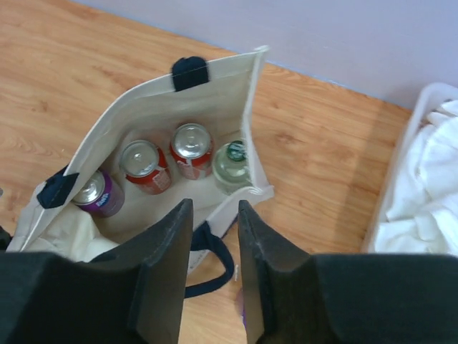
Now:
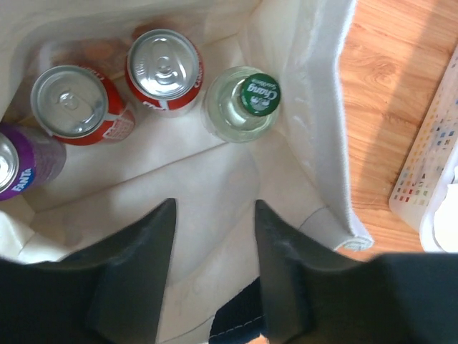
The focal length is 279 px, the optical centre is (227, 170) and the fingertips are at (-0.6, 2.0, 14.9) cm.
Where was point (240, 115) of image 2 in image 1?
[228, 163]
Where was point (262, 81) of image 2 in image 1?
[238, 143]
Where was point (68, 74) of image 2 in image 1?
[141, 145]
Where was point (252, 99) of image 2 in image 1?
[232, 152]
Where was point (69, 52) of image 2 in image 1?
[141, 135]
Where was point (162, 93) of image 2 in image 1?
[188, 155]
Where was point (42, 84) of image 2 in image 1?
[127, 149]
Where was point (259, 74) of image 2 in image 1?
[237, 140]
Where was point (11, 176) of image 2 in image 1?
[97, 196]
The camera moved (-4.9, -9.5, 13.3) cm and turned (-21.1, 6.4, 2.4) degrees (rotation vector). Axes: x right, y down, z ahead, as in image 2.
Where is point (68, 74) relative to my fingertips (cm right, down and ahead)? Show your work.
In image 1: (141, 145)
Lens distortion: small
With the camera's turn undone = (141, 145) rotated by (21.1, -6.4, -2.4) degrees = (90, 34)
Disparity in y = 34 - 74 = -40 px
Pixels from centre = 34 - 170 = -136 px
Depth = (focal length * move down - pixels from centre * move ahead) / disparity = (279 * (-9.5) - (-136) * 13.3) / (-40) = (-2650.5 - (-1808.8)) / (-40) = -841.7 / (-40) = 21.0 cm
Right of the camera = (x - centre x) * depth / focal length = (68 - 227) * 21.0 / 279 = -12.0 cm
Down from the camera = (y - centre y) * depth / focal length = (74 - 170) * 21.0 / 279 = -7.2 cm
Offset = (right, down, depth) - fingertips = (-12.0, -7.2, 21.0) - (-0.6, 2.0, 14.9) = (-11.4, -9.2, 6.1) cm
Is that point where the fingertips would close? no
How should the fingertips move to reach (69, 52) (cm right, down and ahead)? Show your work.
In image 1: (141, 135)
Lens distortion: small
With the camera's turn undone = (141, 135) rotated by (21.1, -6.4, -2.4) degrees = (87, 21)
Disparity in y = 21 - 52 = -31 px
Pixels from centre = 21 - 170 = -149 px
Depth = (focal length * move down - pixels from centre * move ahead) / disparity = (279 * (-9.5) - (-149) * 13.3) / (-31) = (-2650.5 - (-1981.7)) / (-31) = -668.8 / (-31) = 21.6 cm
Right of the camera: about -12.4 cm
Down from the camera: about -9.2 cm
Offset = (right, down, depth) - fingertips = (-12.4, -9.2, 21.6) - (-0.6, 2.0, 14.9) = (-11.8, -11.2, 6.7) cm
Is that point where the fingertips would close? no
